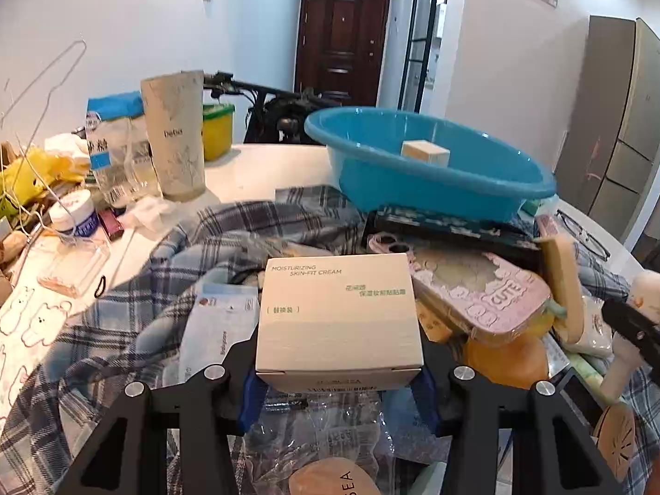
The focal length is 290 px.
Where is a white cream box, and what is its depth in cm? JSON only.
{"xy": [338, 315], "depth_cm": 8.6}
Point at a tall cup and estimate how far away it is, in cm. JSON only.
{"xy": [174, 135], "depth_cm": 27.5}
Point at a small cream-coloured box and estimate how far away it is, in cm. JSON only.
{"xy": [426, 153], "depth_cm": 39.4}
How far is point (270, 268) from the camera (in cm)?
9.8
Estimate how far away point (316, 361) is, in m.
0.078
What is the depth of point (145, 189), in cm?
31.5
